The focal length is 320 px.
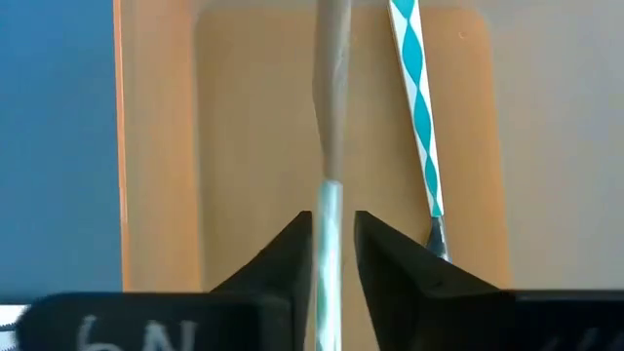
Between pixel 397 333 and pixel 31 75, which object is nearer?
pixel 397 333

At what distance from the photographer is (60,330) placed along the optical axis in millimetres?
33

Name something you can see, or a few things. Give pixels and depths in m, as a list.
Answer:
- teal-striped utensil [331, 196]: 0.168 m

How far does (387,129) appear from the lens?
17.4cm

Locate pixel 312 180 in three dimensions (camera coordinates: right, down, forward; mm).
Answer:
(1, 4, 168)

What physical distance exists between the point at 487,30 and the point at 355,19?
78 millimetres

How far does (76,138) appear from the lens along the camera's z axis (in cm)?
15.7

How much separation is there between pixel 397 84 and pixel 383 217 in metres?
0.07

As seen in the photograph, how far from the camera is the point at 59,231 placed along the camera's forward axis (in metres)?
0.15

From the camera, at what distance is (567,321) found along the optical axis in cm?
3.5

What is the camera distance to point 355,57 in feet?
0.57

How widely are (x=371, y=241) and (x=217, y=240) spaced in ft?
0.33

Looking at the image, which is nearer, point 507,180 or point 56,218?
point 56,218

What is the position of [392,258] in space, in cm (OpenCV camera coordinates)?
(1.9, 2.0, 7.3)

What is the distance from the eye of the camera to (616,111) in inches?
7.59

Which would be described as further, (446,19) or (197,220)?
(446,19)

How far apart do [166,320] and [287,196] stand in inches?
5.25

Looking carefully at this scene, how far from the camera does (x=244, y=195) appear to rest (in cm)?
16.4
